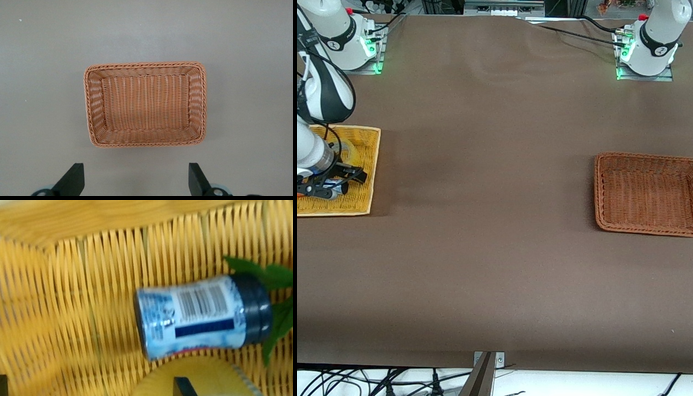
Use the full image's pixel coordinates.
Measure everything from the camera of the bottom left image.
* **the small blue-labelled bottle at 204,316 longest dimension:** 0.08m
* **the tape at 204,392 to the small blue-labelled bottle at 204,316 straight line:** 0.05m
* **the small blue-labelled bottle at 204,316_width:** 0.04m
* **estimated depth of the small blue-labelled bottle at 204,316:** 0.16m
